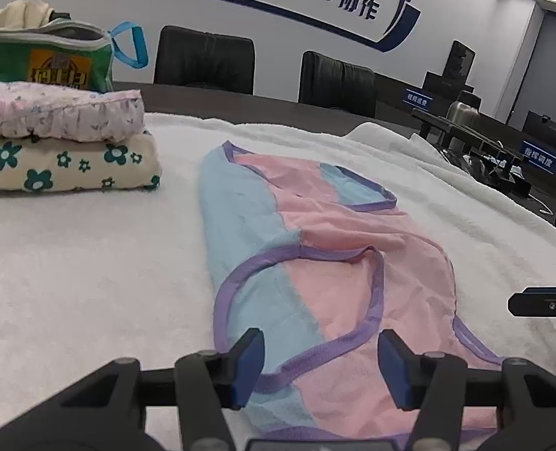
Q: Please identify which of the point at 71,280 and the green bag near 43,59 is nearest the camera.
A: The point at 71,280.
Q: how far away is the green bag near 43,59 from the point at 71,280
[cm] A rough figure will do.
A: 52cm.
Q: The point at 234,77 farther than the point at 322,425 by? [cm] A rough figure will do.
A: 149cm.
